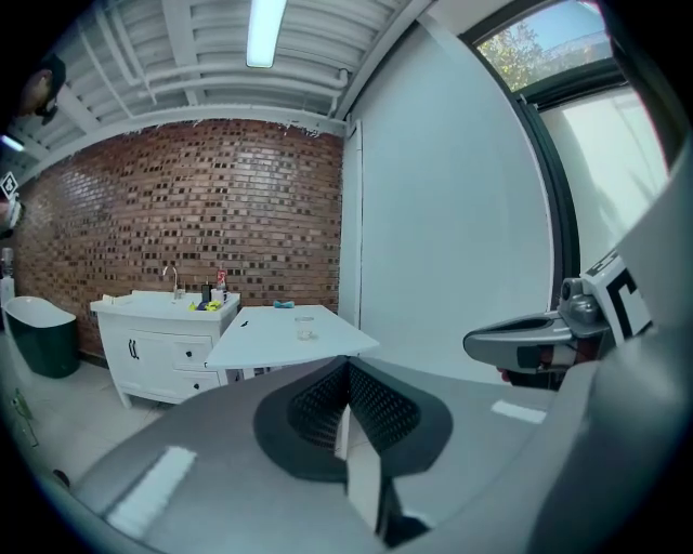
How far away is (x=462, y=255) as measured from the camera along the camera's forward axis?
1.652 feet

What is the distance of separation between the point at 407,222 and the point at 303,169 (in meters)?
1.158

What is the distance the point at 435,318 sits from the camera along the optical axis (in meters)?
0.596

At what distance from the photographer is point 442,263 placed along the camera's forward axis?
1.904 ft

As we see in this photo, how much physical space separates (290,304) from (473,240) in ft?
3.594

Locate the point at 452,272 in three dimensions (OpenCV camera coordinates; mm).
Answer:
(393, -15, 543)

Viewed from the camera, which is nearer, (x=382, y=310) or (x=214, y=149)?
(x=382, y=310)

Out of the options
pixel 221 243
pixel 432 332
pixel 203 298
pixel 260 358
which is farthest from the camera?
pixel 221 243

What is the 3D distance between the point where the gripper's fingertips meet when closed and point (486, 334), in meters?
0.121

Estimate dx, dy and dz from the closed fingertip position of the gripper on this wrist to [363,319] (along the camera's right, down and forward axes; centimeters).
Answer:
(10.9, 24.2, 96.8)

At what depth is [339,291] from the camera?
147.5 centimetres

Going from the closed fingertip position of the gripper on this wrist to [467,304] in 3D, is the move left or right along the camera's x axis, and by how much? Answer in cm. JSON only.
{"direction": "right", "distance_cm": 40.9}

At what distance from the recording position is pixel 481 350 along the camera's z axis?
12.0 centimetres

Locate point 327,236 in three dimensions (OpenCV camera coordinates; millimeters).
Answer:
(-165, -357, 1433)

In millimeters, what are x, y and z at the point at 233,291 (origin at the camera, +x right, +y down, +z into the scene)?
(-889, 123, 1139)

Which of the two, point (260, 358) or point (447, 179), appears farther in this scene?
point (447, 179)

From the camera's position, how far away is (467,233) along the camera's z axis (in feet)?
1.590

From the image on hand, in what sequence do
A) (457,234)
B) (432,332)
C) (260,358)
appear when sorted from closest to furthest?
(260,358), (457,234), (432,332)

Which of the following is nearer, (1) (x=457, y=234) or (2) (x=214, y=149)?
(1) (x=457, y=234)

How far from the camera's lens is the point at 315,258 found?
1397mm

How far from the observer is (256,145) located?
3.747ft

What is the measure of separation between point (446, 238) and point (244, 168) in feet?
5.223

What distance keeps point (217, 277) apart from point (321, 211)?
3.394ft

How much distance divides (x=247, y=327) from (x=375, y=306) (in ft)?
2.299

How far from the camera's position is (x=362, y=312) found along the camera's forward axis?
1096 millimetres

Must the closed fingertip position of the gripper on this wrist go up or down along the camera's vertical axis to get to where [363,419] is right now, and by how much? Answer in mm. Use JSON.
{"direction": "down", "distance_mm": 28}

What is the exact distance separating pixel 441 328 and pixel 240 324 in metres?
0.900
